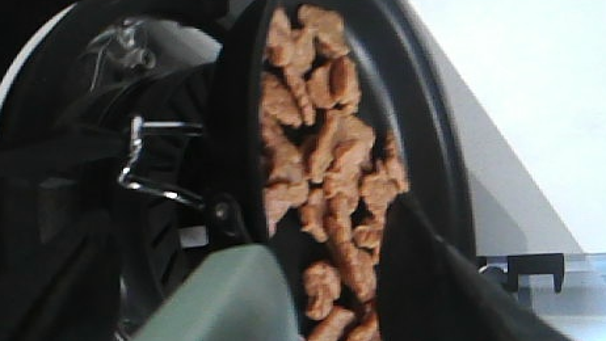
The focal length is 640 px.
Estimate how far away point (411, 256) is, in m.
0.11
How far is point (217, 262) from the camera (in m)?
0.11
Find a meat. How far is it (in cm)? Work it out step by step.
Location: (323, 286)
Opposite edges: (322, 261), (322, 319)
Apparent span = 319 − 261 = 58 px
Real span ≈ 1.8 cm
Distance = focal length × real span / apparent span = 640 × 1.8 / 58 = 19.9 cm
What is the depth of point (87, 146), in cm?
14.8
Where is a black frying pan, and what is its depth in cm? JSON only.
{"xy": [404, 102], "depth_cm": 28.3}
